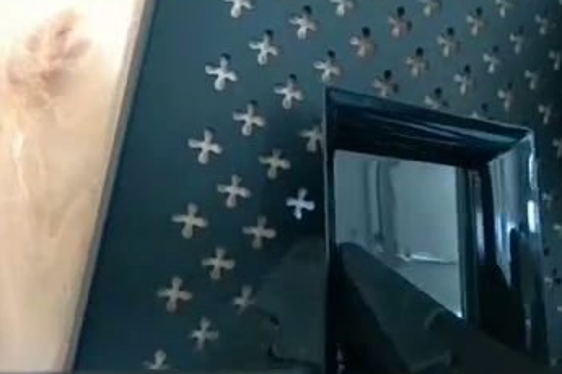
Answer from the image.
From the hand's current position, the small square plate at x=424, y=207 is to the right.
